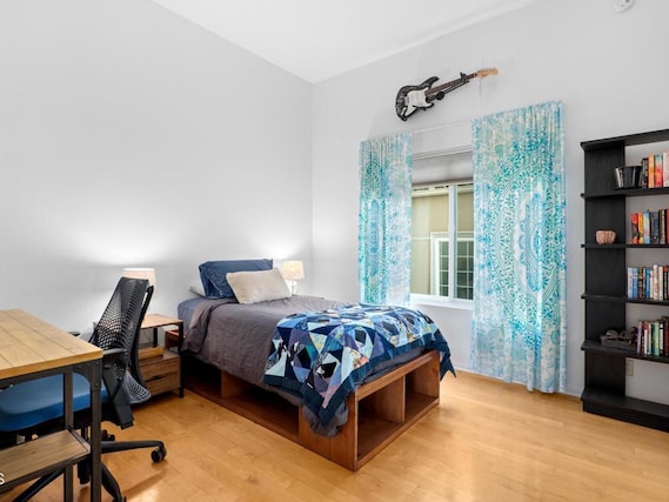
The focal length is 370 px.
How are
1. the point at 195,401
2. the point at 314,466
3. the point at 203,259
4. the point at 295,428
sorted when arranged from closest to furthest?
the point at 314,466, the point at 295,428, the point at 195,401, the point at 203,259

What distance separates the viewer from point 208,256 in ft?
11.7

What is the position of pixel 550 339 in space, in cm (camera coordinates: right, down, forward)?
(167, 68, 287)

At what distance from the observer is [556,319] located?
2.88 m

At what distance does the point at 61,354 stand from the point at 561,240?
315 cm

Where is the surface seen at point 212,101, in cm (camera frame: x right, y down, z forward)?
(-119, -145, 358)

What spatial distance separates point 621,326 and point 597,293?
0.27 metres

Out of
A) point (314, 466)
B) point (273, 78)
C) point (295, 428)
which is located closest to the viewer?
point (314, 466)

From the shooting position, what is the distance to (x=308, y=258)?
182 inches

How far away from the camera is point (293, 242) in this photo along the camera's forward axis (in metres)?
4.40

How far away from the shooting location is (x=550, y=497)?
173cm

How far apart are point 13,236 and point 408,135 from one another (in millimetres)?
3311

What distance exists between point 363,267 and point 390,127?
1.52 m

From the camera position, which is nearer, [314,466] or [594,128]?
[314,466]

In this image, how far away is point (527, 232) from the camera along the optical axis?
3.01 m

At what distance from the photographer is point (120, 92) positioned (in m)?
2.93

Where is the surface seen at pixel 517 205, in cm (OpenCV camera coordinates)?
(150, -37, 304)

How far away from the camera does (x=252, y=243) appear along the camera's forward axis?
13.0 ft

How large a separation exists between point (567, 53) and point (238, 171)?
3.03 m

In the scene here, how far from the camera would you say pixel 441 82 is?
11.7 ft

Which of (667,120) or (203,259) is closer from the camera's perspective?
(667,120)

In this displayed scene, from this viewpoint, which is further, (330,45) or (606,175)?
(330,45)

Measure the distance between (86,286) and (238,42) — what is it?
8.96 ft
